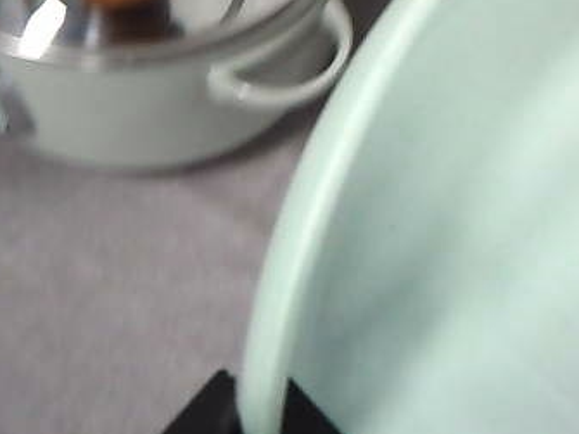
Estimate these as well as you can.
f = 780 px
**Tell me which of the point at (533, 201) and the point at (360, 296) sits nearer to the lens.**
the point at (360, 296)

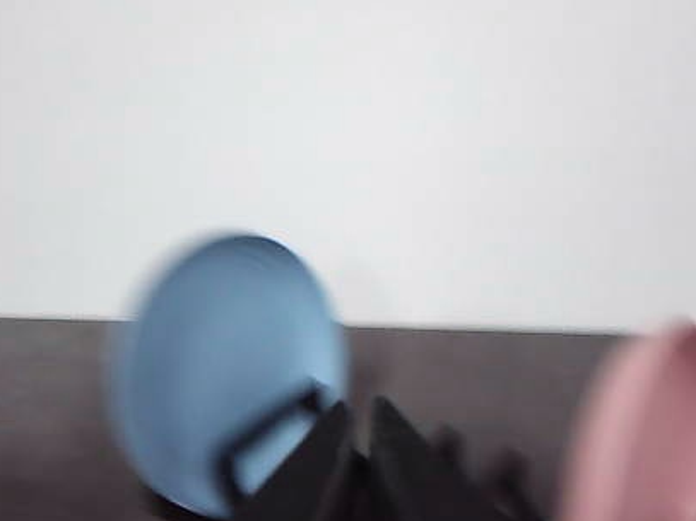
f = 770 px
**Tell me which of the point at (176, 123) and the point at (695, 410) sits nearer to the lens.**
the point at (695, 410)

